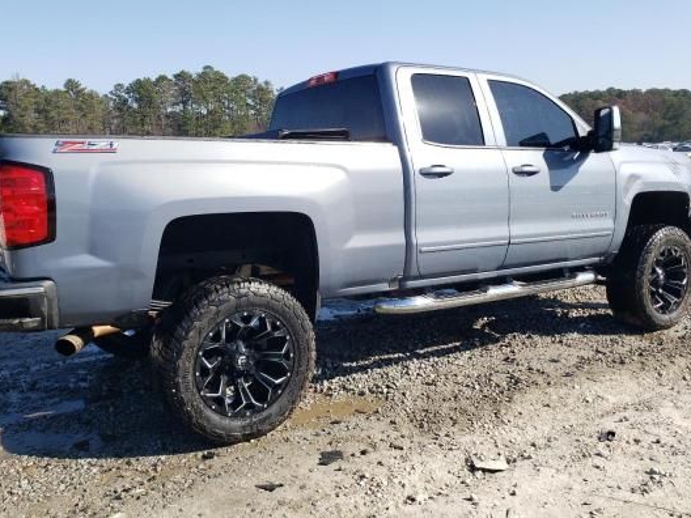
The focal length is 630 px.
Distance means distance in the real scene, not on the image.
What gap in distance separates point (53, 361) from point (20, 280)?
2116 mm

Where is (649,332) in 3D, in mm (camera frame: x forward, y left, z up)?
(5296, -2529, -616)

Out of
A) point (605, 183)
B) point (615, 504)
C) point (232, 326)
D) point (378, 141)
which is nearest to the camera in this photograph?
point (615, 504)

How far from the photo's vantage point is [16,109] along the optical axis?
4255 cm

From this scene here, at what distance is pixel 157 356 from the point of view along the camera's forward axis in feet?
10.3

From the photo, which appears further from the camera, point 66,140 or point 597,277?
point 597,277

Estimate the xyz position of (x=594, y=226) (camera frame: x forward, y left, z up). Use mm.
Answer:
(5004, -1958, 251)

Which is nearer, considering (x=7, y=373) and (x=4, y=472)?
(x=4, y=472)

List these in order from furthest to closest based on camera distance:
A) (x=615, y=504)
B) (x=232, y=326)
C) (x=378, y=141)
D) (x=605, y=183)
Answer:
(x=605, y=183) → (x=378, y=141) → (x=232, y=326) → (x=615, y=504)

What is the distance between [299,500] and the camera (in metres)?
2.76

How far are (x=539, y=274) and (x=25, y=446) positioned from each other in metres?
4.06

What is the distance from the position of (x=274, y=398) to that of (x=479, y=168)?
6.74ft

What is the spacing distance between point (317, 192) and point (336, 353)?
175 centimetres

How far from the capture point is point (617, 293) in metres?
5.29

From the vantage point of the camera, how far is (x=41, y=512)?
2.70 m

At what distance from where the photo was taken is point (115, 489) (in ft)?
9.45

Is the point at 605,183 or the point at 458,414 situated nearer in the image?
the point at 458,414

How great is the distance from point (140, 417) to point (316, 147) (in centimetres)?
189

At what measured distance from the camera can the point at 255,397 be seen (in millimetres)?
3415

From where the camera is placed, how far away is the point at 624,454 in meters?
3.13

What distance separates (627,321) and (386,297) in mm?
2406

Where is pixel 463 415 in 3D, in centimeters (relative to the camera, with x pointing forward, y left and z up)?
(365, -68, -91)

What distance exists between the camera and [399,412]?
372 cm
